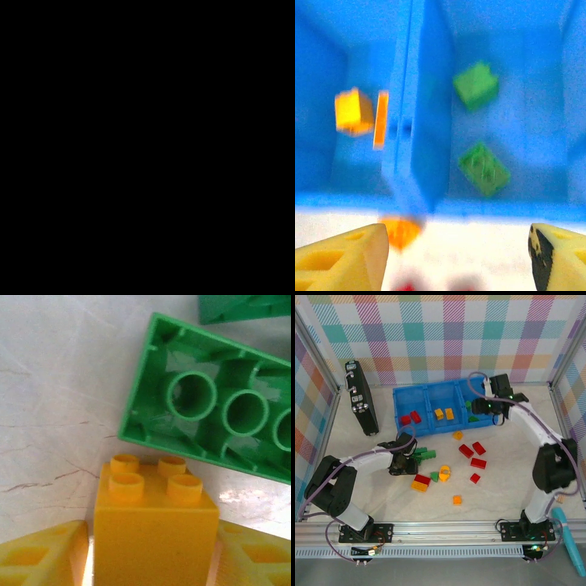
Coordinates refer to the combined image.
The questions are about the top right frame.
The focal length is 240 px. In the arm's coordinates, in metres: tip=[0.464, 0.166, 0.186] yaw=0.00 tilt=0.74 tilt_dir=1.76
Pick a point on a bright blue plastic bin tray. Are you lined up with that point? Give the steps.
Bright blue plastic bin tray: at (517, 209)
Spot straight below the gripper: (480, 221)
Offset right in the image ≈ 0.031 m
Offset up in the image ≈ 0.011 m
Image right, in the arm's axes = (cos(yaw), sin(yaw)) = (cos(0.00), sin(0.00)) = (1.000, 0.000)
Image up, in the arm's axes = (-sin(yaw), cos(yaw)) = (0.000, 1.000)
Move = offset right × image right + offset up × image up = 0.031 × (1.000, 0.000) + 0.011 × (0.000, 1.000) = (0.031, 0.011) m
Goal = tip + move = (0.464, 0.166) + (0.031, 0.011) = (0.495, 0.177) m
Distance to move = √(0.031² + 0.011²) = 0.033 m
Lined up (within 0.02 m)? 0.033 ≥ 0.02, so no
